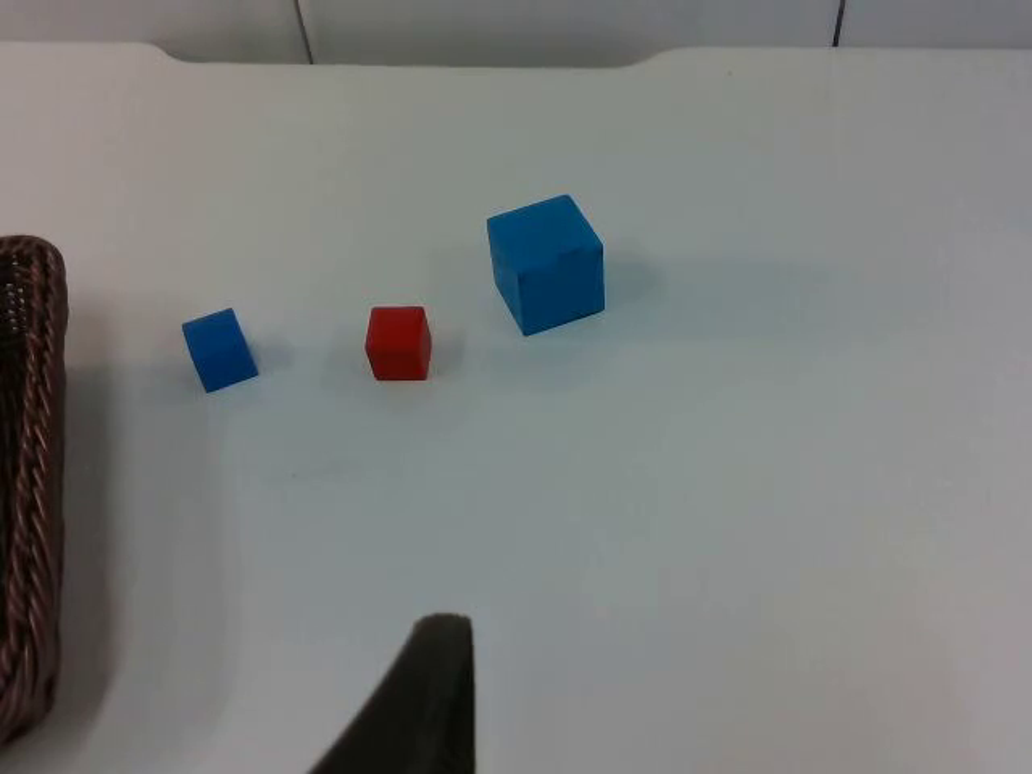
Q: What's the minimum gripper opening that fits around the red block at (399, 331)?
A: 34 millimetres
